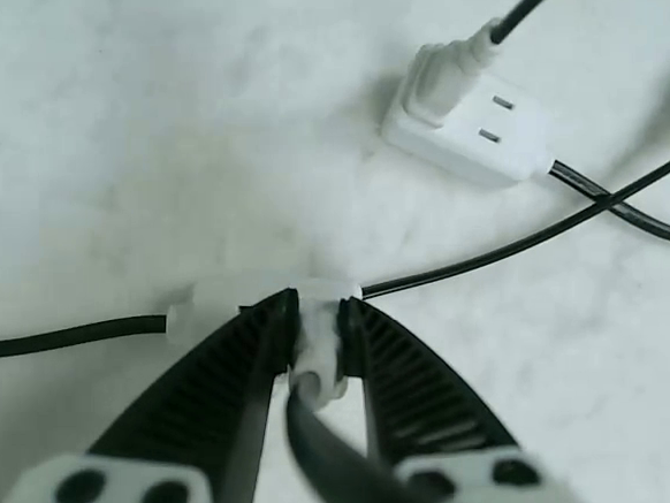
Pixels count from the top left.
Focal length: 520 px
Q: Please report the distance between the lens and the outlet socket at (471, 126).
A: Approx. 17.4 centimeters
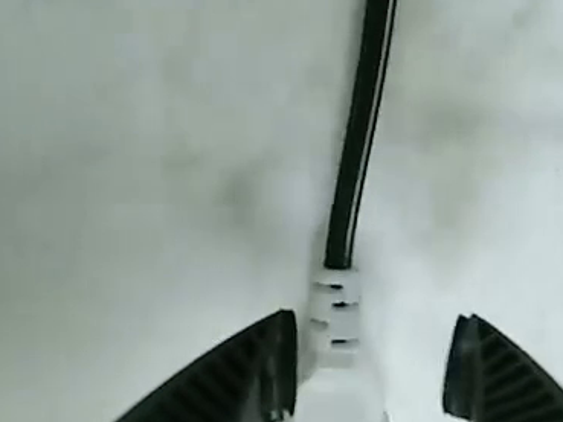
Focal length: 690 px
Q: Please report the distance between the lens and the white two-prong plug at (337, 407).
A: Approx. 14.9 centimeters
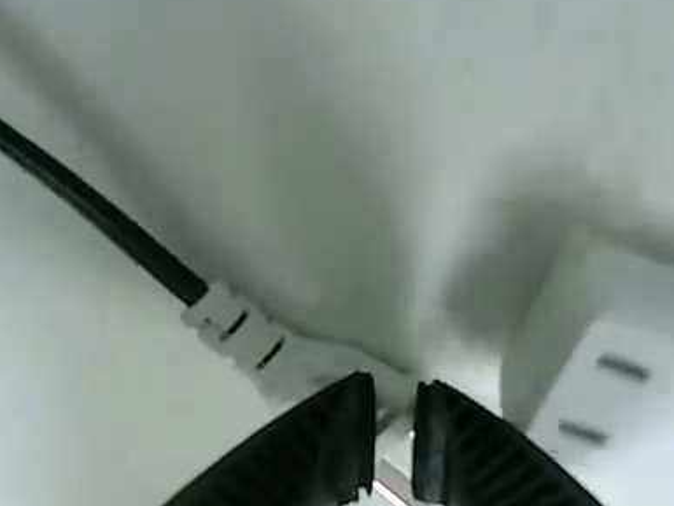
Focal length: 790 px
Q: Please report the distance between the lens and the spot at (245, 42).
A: Approx. 10.3 centimeters
